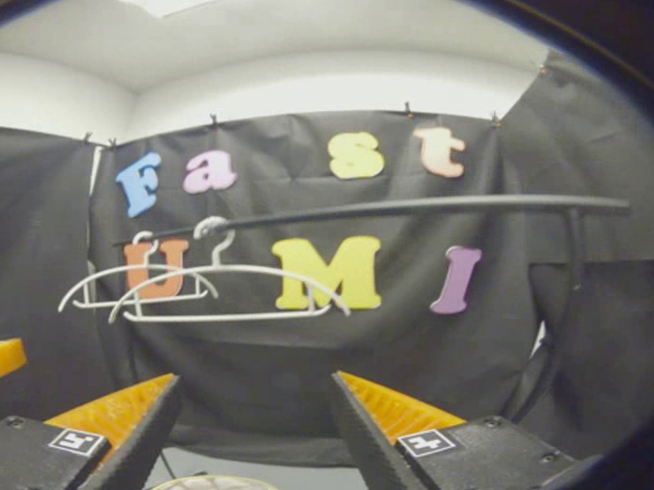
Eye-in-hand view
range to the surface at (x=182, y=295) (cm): 92.3
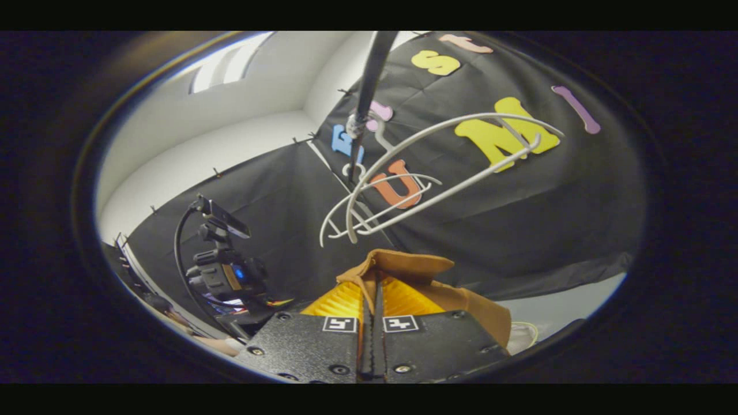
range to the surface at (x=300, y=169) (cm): 106.5
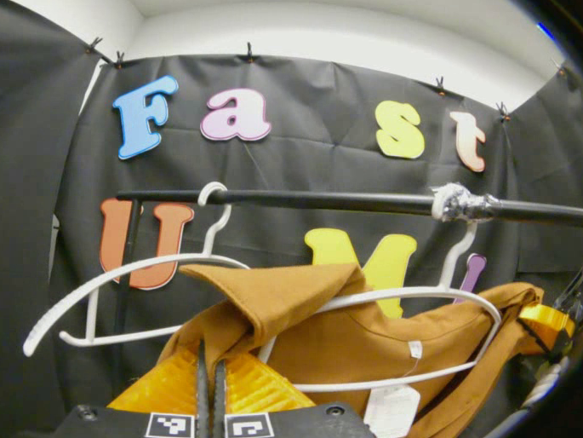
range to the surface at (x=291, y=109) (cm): 78.7
